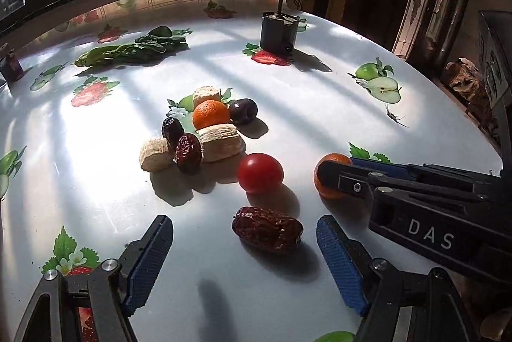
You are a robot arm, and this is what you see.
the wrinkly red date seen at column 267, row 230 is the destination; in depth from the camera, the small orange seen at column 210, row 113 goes closer
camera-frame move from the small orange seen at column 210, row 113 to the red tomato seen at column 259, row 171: 3.9 cm right, 4.6 cm down and 3.4 cm back
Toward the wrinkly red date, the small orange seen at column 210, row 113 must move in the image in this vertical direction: down.
